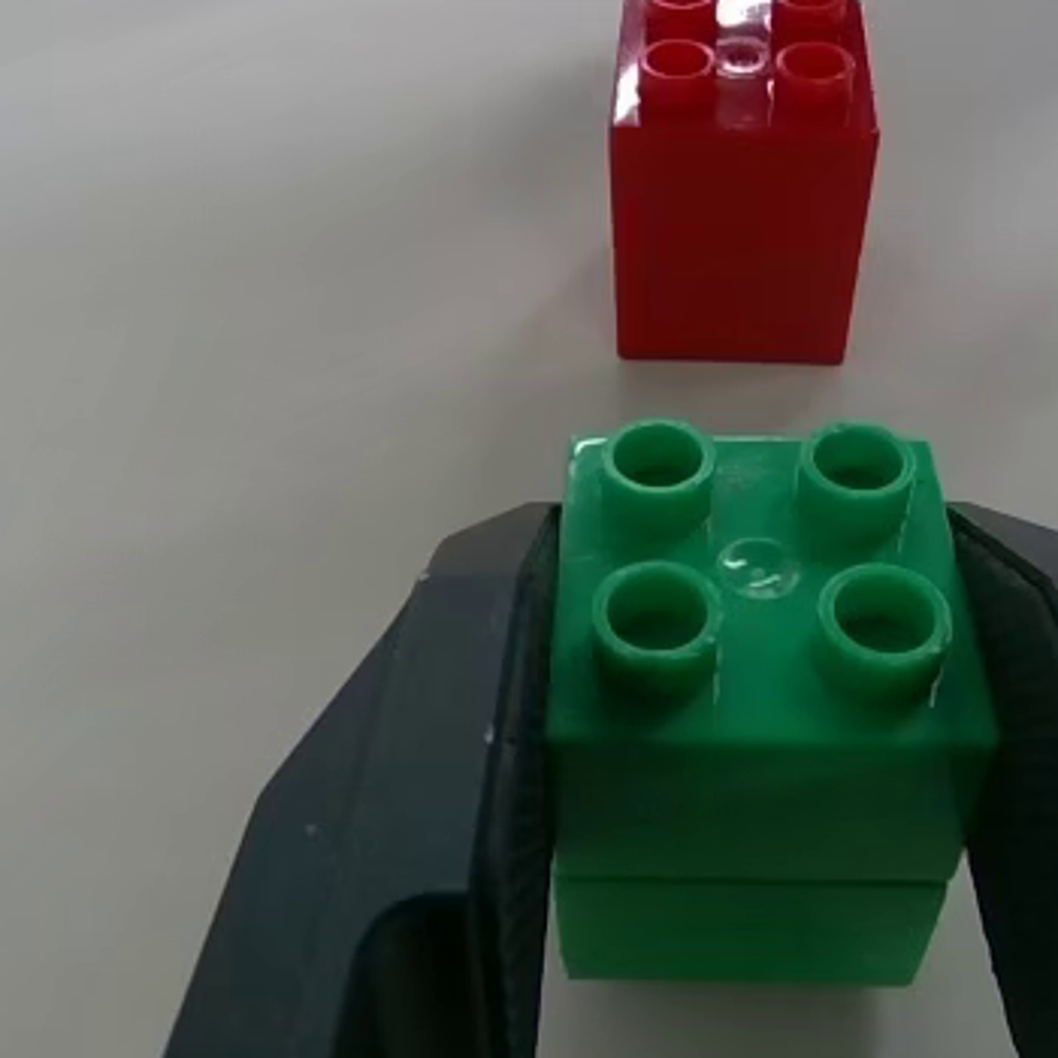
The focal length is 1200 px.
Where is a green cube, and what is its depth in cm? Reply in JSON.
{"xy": [748, 645], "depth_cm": 8.1}
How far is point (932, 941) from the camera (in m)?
0.106
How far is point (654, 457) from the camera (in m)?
0.096
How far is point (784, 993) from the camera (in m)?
0.103
